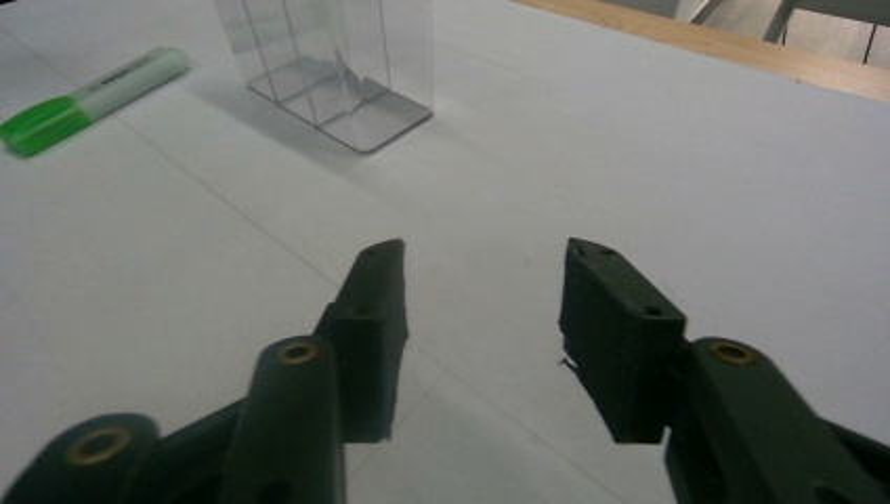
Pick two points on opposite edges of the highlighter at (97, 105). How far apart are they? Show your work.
Physical size ≈ 2.2 cm
Edges: (87, 85), (103, 117)
Size in the image = √((103 − 87)² + (117 − 85)²) = 36 px
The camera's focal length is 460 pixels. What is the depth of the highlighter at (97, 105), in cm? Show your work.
Depth = focal length × physical size ÷ size in the image = 460 × 2.2 ÷ 36 = 28.1 cm
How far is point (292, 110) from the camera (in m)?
0.278
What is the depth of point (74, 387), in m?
0.166
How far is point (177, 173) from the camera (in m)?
0.248
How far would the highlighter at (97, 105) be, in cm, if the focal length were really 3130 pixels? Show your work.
Depth = focal length × physical size ÷ size in the image = 3130 × 2.2 ÷ 36 = 191.3 cm
